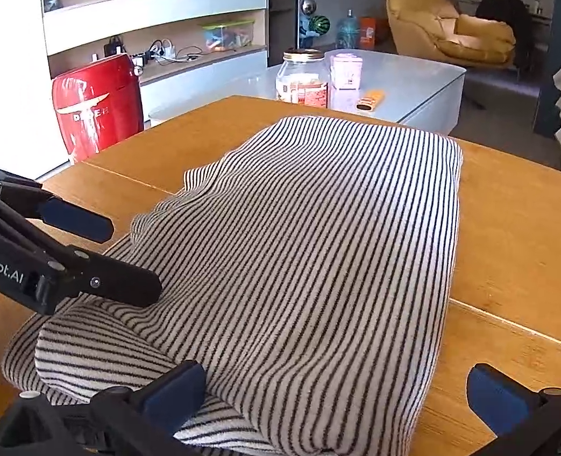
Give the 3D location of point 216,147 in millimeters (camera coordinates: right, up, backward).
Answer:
(-70, 87, -424)

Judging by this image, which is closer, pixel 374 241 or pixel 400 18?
pixel 374 241

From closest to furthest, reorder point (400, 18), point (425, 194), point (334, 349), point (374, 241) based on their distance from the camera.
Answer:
point (334, 349) < point (374, 241) < point (425, 194) < point (400, 18)

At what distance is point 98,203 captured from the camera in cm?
33.8

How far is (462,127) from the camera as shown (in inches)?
78.36

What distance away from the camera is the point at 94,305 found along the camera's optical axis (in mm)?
181

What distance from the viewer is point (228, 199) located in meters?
0.258

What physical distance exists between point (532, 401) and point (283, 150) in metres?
0.260

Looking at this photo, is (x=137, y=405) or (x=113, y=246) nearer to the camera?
(x=137, y=405)

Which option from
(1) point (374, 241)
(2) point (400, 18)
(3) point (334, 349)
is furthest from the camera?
(2) point (400, 18)

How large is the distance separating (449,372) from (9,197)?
10.44 inches

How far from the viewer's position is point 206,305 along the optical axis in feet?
0.607

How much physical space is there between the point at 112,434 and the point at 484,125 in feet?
7.856

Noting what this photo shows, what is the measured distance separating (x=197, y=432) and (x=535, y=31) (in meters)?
4.585

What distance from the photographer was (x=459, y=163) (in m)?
0.295

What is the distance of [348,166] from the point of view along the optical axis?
27.8cm

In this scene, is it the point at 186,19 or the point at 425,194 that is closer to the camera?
the point at 425,194

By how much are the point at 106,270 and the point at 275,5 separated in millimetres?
3205

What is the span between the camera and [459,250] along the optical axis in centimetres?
25.5

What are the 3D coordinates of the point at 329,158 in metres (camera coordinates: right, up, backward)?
(0.035, 0.051, -0.289)

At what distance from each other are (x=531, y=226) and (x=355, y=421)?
0.241m

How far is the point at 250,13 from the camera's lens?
2.733 metres

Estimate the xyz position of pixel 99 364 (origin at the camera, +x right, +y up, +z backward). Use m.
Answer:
(-0.071, -0.050, -0.137)
